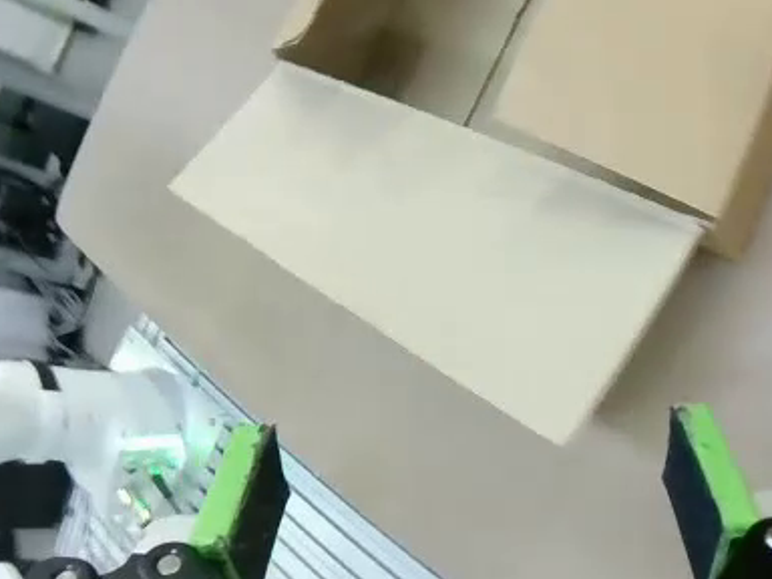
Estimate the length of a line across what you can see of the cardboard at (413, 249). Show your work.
True size ≈ 12.6 cm
Edge pixels: (368, 322), (485, 136)
Apparent size = sqrt((485 - 368)^2 + (322 - 136)^2) = 220 px
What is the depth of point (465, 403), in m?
0.498
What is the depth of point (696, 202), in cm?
33.6
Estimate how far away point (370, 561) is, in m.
0.664
